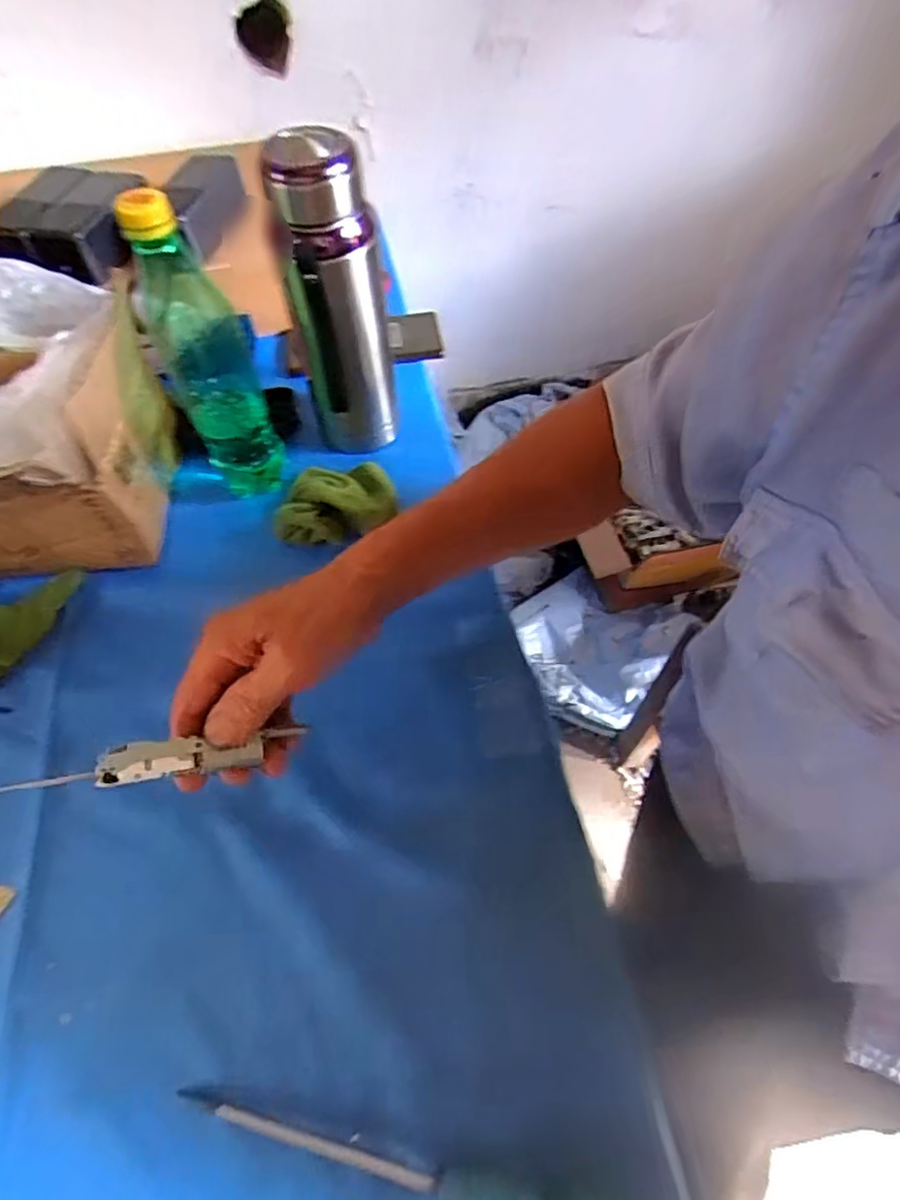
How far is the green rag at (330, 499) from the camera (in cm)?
53.1
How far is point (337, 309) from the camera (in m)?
0.45
